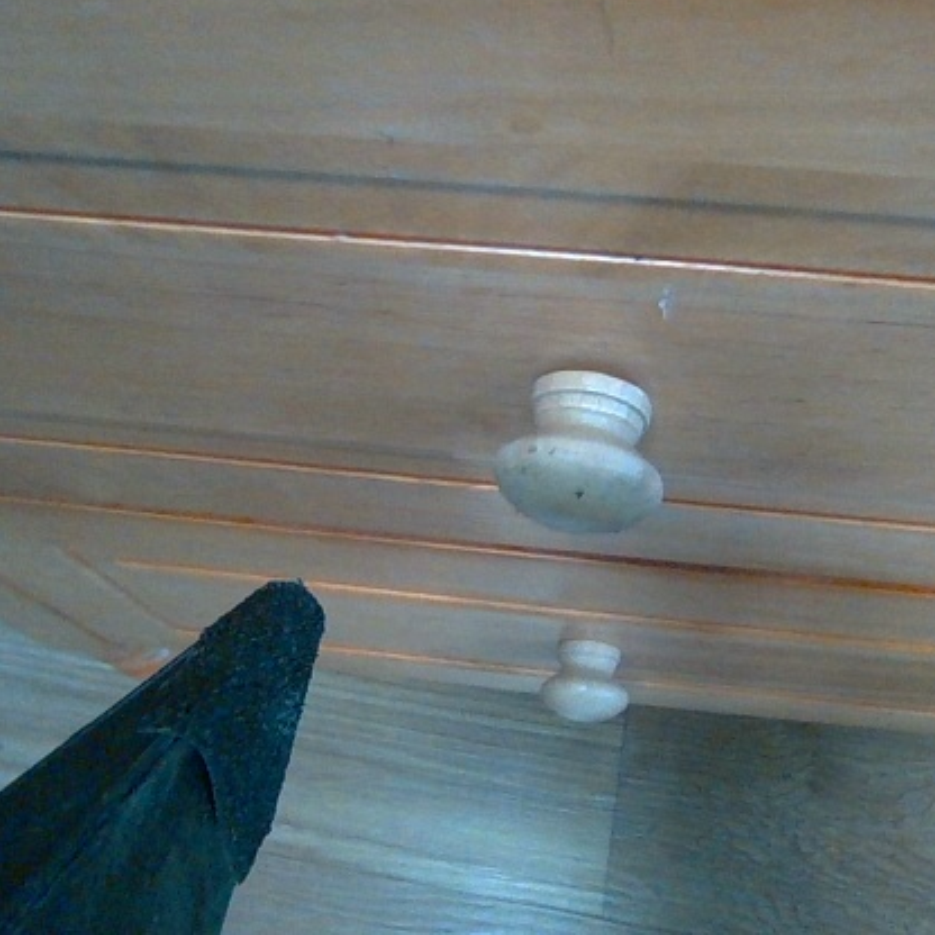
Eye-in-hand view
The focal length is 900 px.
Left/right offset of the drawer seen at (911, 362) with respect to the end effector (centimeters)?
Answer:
right: 3.7
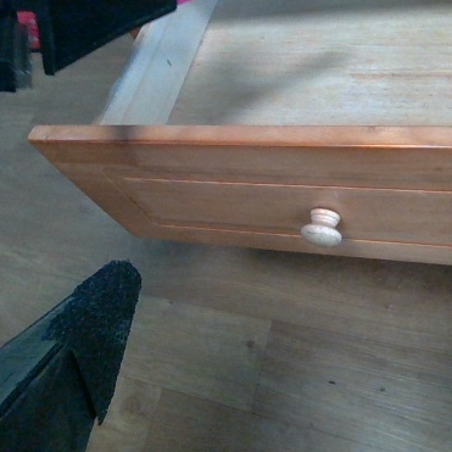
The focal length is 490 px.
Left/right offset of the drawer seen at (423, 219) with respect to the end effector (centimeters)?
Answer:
right: 8.0
